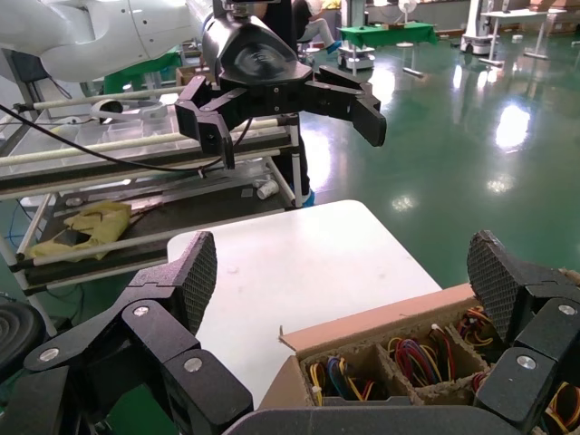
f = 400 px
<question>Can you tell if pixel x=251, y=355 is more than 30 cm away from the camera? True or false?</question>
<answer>True.</answer>
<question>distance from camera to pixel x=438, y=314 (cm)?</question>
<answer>45.6 cm.</answer>
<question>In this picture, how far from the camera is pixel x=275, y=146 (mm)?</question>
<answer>1496 mm.</answer>
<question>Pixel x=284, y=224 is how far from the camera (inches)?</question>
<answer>44.4 in.</answer>
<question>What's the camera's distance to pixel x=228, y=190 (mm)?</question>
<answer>1880 mm.</answer>
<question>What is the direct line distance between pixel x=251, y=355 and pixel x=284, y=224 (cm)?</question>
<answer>44.5 cm.</answer>
